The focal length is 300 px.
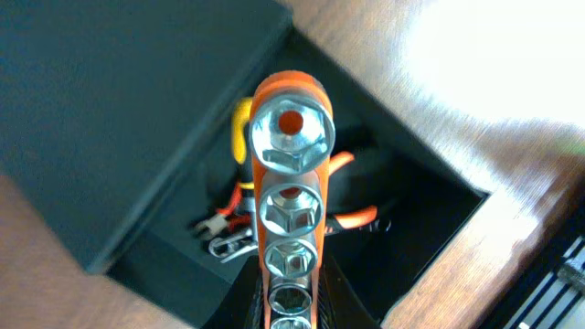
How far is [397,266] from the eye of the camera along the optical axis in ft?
0.768

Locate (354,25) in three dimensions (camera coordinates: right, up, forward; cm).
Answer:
(5.3, 12.1, 25.6)

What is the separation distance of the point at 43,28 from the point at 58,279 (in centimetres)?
20.3

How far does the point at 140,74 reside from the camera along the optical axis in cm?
18.6

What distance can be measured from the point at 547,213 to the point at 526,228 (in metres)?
0.028

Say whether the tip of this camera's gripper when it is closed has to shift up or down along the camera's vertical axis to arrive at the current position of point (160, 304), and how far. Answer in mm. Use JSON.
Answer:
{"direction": "down", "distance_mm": 54}

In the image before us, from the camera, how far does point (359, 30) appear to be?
257mm

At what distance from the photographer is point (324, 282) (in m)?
0.072

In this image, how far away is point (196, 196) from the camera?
0.259 meters

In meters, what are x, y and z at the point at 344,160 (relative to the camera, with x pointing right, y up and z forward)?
(0.044, 0.004, 0.255)

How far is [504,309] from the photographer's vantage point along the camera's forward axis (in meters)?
0.318

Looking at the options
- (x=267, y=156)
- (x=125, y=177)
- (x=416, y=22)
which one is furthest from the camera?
(x=416, y=22)

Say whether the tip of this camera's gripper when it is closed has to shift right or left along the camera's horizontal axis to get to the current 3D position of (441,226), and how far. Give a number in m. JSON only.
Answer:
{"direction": "right", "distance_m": 0.113}

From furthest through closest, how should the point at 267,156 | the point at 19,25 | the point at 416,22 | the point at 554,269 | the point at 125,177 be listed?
the point at 554,269 > the point at 416,22 > the point at 19,25 > the point at 125,177 > the point at 267,156

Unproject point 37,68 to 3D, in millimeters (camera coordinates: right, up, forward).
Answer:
(-175, 66, 201)

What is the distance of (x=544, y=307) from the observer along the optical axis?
31.0cm

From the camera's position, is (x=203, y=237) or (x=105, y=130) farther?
(x=203, y=237)

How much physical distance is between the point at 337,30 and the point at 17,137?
25.4 centimetres

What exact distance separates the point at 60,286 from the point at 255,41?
26.8cm

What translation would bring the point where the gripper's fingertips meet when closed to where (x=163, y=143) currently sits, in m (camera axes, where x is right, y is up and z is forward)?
(-0.076, 0.047, 0.081)

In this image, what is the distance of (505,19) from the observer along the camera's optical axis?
0.275 meters

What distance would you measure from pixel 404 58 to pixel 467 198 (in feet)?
0.440

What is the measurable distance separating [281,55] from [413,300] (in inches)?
10.91

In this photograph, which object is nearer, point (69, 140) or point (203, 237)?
point (69, 140)

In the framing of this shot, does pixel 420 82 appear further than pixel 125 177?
Yes

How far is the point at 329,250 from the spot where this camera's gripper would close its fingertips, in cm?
19.7

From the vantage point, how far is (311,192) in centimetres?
6.9
